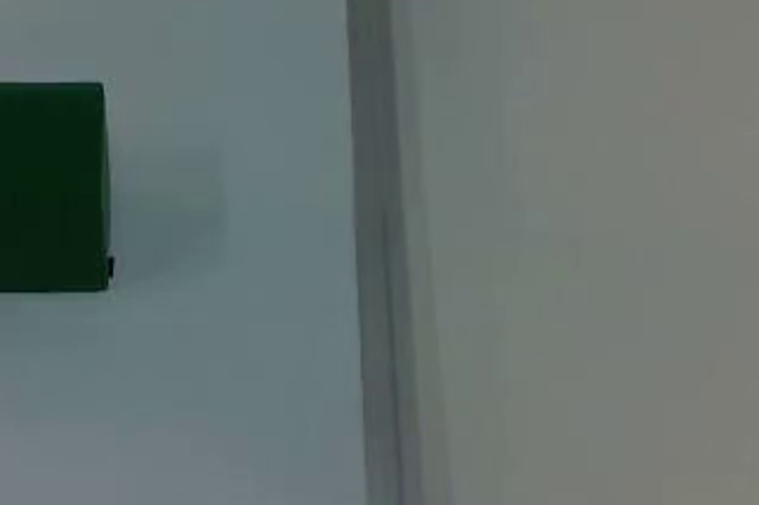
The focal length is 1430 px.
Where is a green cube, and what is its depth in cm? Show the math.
Location: (27, 182)
Opposite edges: (27, 83), (27, 291)
Span in pixels = 291 - 83 = 208 px
Real span ≈ 6.7 cm
Distance = focal length · real span / span in pixels = 1430 · 6.7 / 208 = 46.1 cm
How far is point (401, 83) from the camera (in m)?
0.528
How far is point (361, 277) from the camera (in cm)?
47.0
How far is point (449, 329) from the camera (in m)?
0.458
